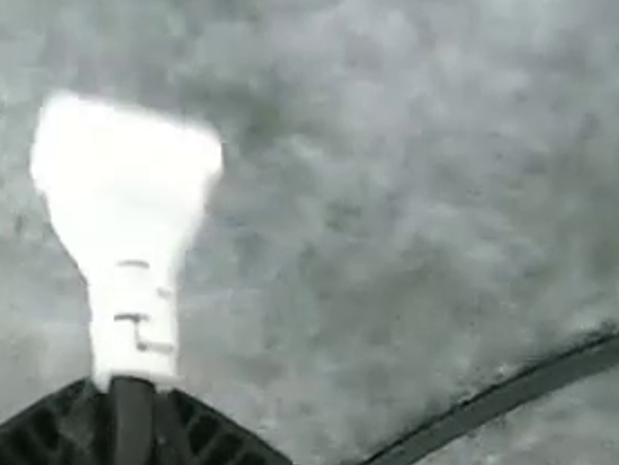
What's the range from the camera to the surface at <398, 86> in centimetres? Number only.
16.4
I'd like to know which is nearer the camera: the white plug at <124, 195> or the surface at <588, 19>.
white plug at <124, 195>
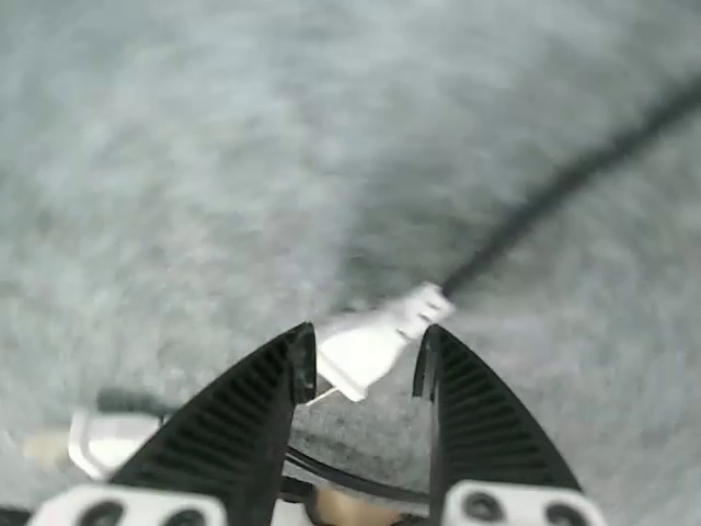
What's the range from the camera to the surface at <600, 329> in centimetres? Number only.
14.2
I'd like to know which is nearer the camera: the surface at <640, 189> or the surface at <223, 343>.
surface at <640, 189>
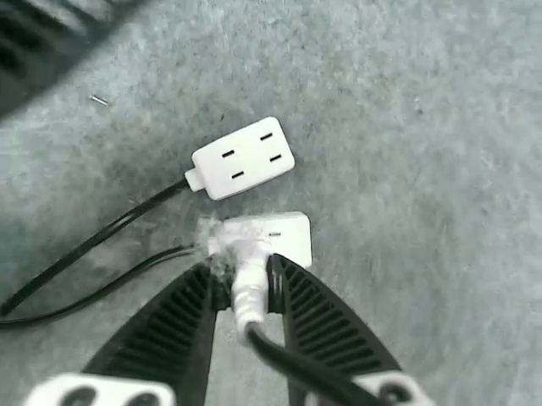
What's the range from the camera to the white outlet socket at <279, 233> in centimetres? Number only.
20.5
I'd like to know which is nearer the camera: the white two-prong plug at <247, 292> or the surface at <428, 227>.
white two-prong plug at <247, 292>
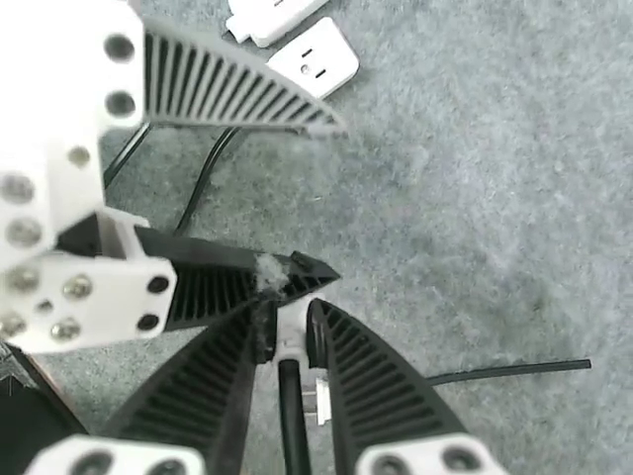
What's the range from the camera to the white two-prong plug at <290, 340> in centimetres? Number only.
12.4
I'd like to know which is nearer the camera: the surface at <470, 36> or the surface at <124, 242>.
surface at <124, 242>
